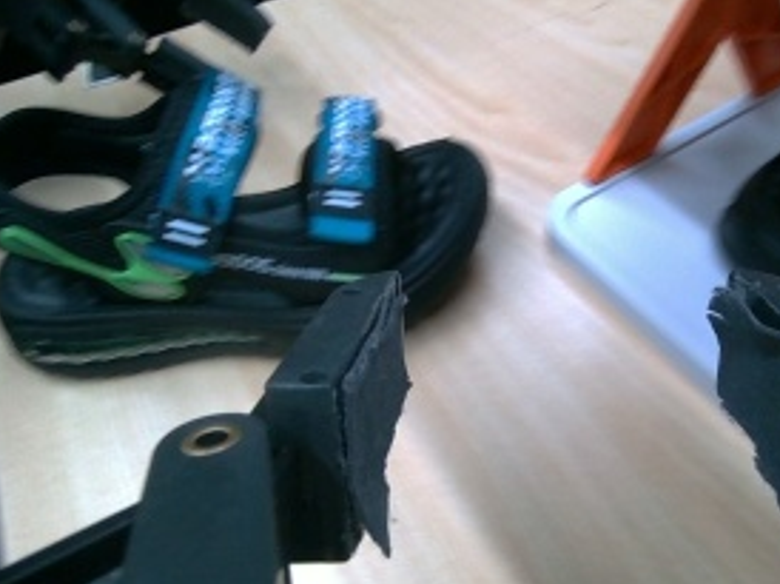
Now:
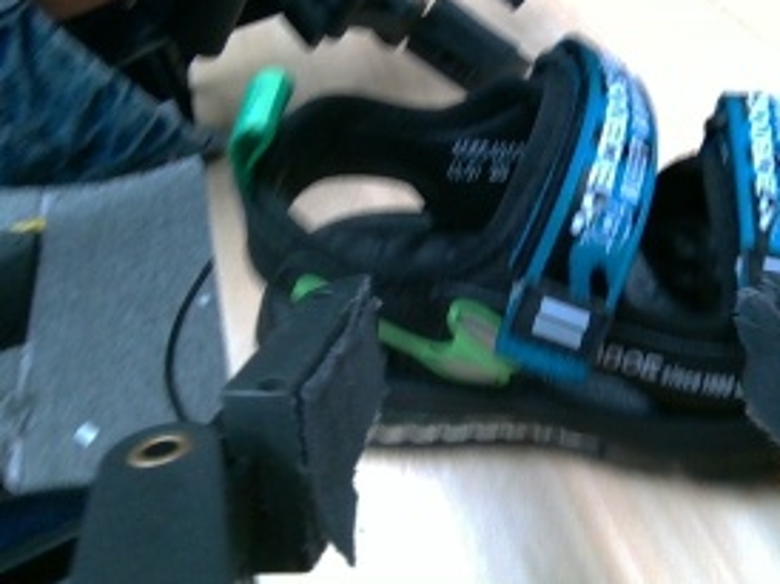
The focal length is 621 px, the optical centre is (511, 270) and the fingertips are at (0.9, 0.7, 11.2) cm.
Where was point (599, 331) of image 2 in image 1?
[213, 236]
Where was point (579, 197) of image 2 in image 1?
[188, 155]
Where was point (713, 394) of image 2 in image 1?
[309, 277]
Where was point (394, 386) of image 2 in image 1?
[99, 313]
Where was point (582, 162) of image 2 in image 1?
[190, 134]
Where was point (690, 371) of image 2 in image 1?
[297, 266]
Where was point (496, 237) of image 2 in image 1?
[139, 187]
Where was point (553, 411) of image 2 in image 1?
[218, 313]
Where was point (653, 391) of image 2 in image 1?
[283, 289]
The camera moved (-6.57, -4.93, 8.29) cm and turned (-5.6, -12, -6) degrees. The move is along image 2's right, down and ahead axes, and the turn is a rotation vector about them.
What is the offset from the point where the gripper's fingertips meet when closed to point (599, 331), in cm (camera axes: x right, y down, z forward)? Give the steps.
In image 1: (213, 236)
Lens distortion: small
Corrected for the turn = (213, 236) rotated by (5.6, 12, 6) degrees = (366, 156)
Disparity in x = 366 − 599 = -233 px
Pixels from centre = 366 − 511 = -145 px
Depth = (focal length × move right − pixels from centre × move ahead) ÷ disparity = (621 × (-6.57) − (-145) × 8.29) ÷ (-233) = (-4079.97 − (-1202.05)) ÷ (-233) = -2877.92 ÷ (-233) = 12.4 cm
Right of the camera = (x − centre x) × depth ÷ focal length = (599 − 511) × 12.4 ÷ 621 = 1.8 cm
Down from the camera = (y − centre y) × depth ÷ focal length = (331 − 270) × 12.4 ÷ 621 = 1.2 cm
From the fingertips = (right, down, depth) − fingertips = (1.8, 1.2, 12.4) − (0.9, 0.7, 11.2) = (0.9, 0.5, 1.2) cm
Would closing now pinch that exact spot? maybe
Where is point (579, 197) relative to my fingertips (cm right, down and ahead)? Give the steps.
In image 1: (188, 155)
Lens distortion: small
Corrected for the turn = (188, 155) rotated by (5.6, 12, 6) degrees = (349, 77)
Disparity in x = 349 − 579 = -230 px
Pixels from centre = 349 − 511 = -162 px
Depth = (focal length × move right − pixels from centre × move ahead) ÷ disparity = (621 × (-6.57) − (-162) × 8.29) ÷ (-230) = (-4079.97 − (-1342.98)) ÷ (-230) = -2736.99 ÷ (-230) = 11.9 cm
Right of the camera = (x − centre x) × depth ÷ focal length = (579 − 511) × 11.9 ÷ 621 = 1.3 cm
Down from the camera = (y − centre y) × depth ÷ focal length = (197 − 270) × 11.9 ÷ 621 = -1.4 cm
From the fingertips = (right, down, depth) − fingertips = (1.3, -1.4, 11.9) − (0.9, 0.7, 11.2) = (0.4, -2.1, 0.7) cm
Would closing now pinch that exact spot? maybe
